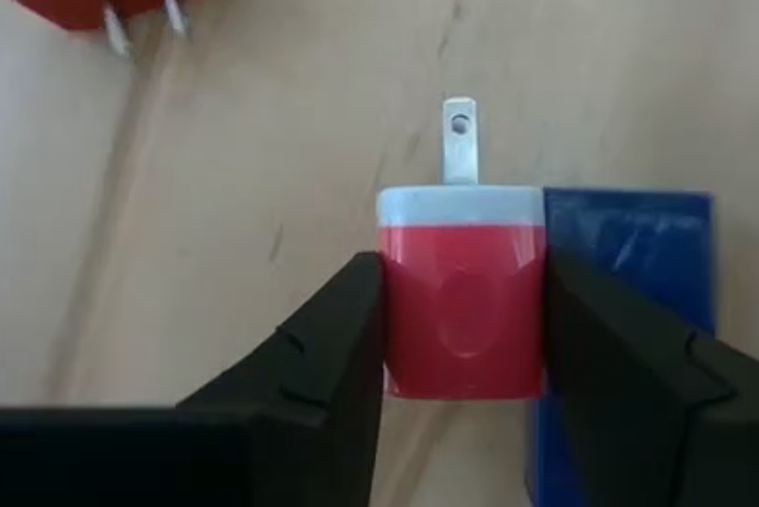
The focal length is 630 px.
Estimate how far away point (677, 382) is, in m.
0.06
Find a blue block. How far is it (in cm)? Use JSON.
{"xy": [627, 247], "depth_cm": 11.2}
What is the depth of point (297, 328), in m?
0.07
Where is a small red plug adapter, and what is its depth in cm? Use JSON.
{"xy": [461, 303], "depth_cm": 8.9}
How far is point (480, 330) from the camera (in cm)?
8.9
